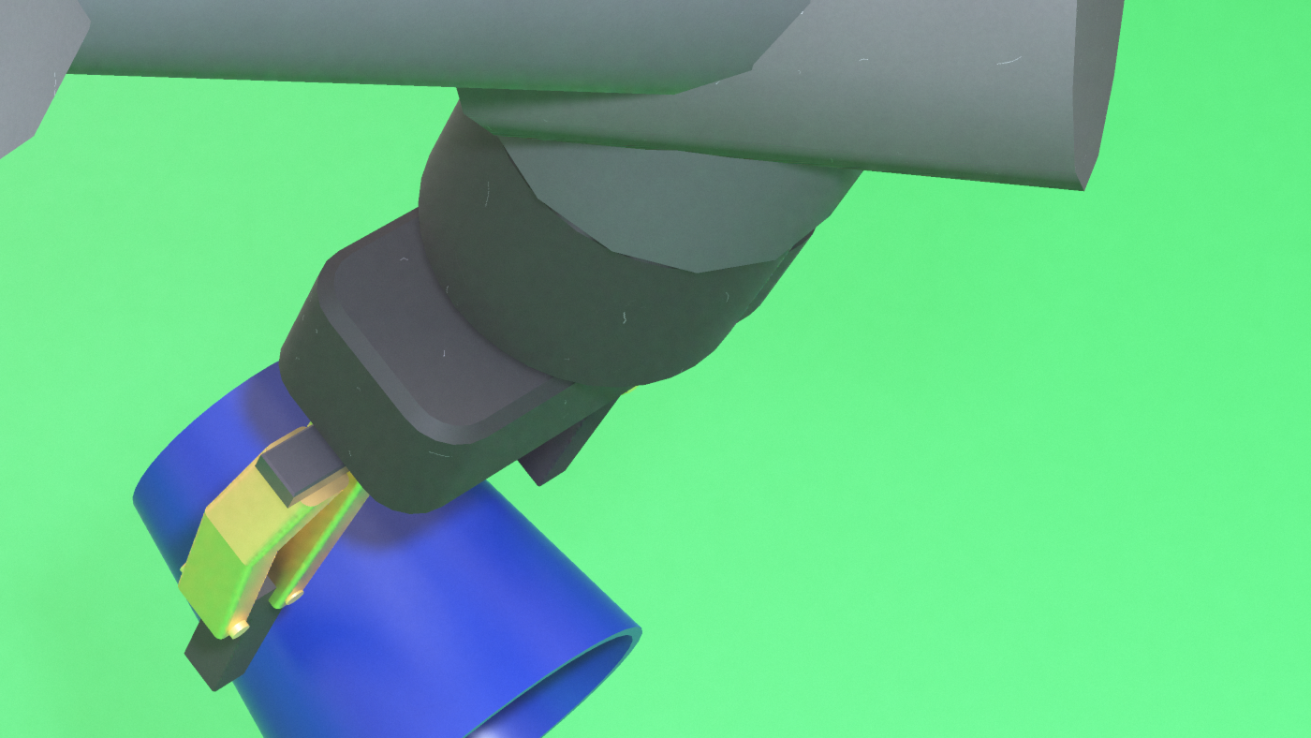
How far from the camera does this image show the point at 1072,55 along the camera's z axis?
529 millimetres

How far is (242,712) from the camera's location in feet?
4.775

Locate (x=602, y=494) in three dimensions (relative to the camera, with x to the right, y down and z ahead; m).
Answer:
(-0.027, 0.063, 1.700)

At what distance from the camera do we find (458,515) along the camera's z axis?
2.571 feet

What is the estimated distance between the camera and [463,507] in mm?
786

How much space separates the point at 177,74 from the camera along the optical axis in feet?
1.581

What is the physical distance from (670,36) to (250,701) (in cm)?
31.3

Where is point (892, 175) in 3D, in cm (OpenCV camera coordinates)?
(15.7, -12.8, 224.0)

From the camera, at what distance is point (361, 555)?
0.772m

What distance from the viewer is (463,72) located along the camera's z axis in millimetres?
511

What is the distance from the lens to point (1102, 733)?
4.792 feet

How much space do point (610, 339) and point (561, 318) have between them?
0.010 metres

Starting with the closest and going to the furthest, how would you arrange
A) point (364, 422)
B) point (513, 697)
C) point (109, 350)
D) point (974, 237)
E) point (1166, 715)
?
point (364, 422)
point (513, 697)
point (1166, 715)
point (109, 350)
point (974, 237)

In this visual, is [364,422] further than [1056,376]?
No

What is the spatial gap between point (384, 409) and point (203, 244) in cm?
142.9

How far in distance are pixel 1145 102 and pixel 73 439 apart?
970mm

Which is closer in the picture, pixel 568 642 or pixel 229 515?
pixel 229 515

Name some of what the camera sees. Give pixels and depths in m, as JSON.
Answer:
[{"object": "cup", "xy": [398, 602], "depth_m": 0.768}]
